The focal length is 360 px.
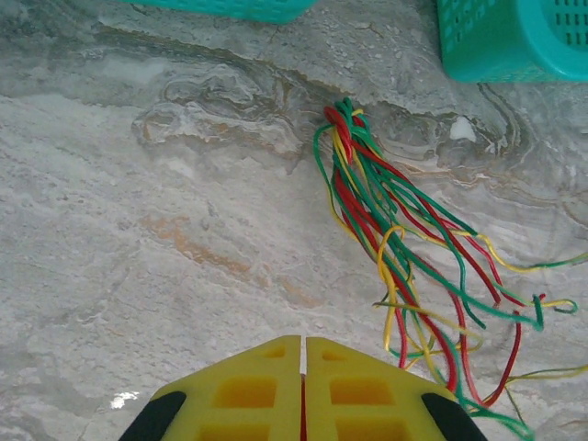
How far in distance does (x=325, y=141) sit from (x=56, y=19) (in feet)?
0.573

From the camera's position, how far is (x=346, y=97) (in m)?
0.242

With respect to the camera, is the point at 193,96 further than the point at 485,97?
No

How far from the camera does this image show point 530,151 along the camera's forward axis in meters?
0.277

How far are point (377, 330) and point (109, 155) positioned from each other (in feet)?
0.675

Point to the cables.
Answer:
(386, 211)

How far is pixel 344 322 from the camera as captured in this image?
0.802 feet

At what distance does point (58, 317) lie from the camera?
208 millimetres

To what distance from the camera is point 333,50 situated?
24.3cm

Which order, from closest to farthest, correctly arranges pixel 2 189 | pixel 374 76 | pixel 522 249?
1. pixel 2 189
2. pixel 374 76
3. pixel 522 249

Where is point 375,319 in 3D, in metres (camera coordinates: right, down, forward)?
(0.053, 0.068, 0.249)

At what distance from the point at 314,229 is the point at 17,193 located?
17.6 cm

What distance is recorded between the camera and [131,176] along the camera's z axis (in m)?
0.216

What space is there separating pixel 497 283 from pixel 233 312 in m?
0.196

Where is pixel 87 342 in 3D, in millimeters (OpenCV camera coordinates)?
(-125, 72, 211)

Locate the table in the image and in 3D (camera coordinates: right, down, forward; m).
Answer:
[139,231], at (-0.096, 0.006, 0.217)

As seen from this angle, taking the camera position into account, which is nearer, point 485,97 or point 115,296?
point 115,296

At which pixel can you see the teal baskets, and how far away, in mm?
(514, 41), 171 mm

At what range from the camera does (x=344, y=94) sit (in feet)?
0.804

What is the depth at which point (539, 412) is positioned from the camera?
27.8 cm
